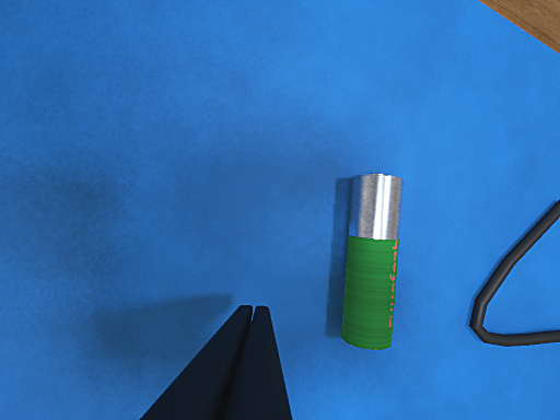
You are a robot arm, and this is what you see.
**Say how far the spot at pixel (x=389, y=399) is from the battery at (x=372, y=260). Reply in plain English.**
Somewhere around 7.5 cm.

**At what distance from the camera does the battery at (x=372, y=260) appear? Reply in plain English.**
Estimated at 13.7 cm.

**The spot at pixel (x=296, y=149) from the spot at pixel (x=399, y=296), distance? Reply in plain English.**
They're about 8.4 cm apart.

